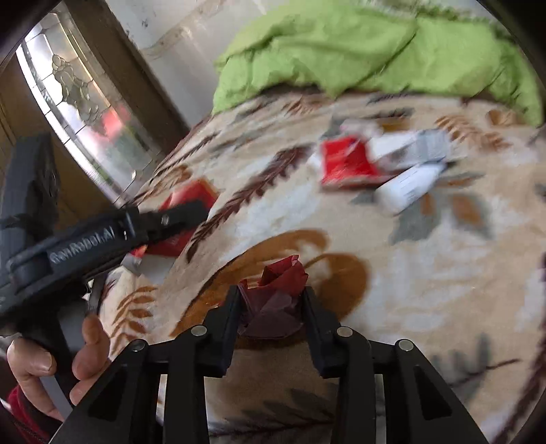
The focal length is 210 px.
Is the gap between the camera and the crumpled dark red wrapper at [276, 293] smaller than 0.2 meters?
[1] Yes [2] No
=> [1] Yes
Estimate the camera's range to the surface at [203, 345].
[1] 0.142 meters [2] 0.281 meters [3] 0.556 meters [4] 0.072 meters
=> [4] 0.072 meters
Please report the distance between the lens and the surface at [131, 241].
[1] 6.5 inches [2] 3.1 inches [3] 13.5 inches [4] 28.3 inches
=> [2] 3.1 inches
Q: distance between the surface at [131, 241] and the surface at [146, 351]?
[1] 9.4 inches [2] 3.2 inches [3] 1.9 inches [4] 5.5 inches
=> [3] 1.9 inches
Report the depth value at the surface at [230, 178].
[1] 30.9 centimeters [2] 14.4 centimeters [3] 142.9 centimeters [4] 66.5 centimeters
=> [1] 30.9 centimeters
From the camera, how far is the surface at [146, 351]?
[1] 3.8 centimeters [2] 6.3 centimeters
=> [2] 6.3 centimeters
